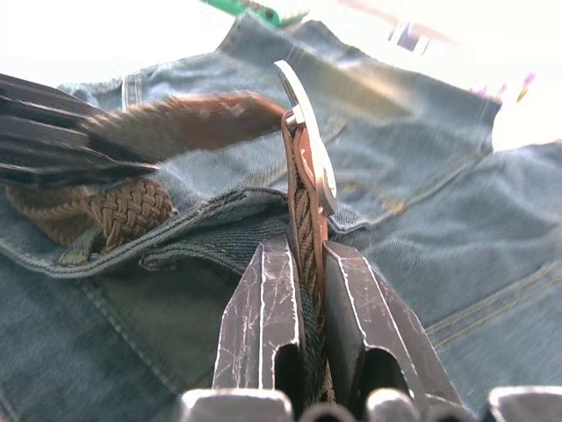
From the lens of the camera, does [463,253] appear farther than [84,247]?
Yes

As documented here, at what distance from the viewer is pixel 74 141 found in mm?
116

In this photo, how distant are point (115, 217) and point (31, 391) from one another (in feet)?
0.191

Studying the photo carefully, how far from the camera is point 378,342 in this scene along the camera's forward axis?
0.195 feet

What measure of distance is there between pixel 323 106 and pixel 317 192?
23.0cm

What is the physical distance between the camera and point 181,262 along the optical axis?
129 mm

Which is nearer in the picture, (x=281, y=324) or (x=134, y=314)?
(x=281, y=324)

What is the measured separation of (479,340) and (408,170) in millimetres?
131

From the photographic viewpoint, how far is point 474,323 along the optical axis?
0.565 feet

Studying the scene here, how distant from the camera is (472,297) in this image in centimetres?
18.3

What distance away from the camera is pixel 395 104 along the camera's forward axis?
0.320 meters

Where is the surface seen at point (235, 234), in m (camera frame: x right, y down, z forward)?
(-0.016, 0.008, 0.122)

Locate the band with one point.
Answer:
[110, 212]

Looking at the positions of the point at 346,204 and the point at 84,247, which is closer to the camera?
the point at 84,247

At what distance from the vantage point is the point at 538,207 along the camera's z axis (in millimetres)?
261

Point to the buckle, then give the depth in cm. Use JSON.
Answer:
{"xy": [320, 158], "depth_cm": 10.3}

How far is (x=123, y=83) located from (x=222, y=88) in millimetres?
78

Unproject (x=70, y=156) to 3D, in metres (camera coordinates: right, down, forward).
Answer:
(-0.073, -0.019, 0.117)

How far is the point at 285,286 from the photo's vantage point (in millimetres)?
69
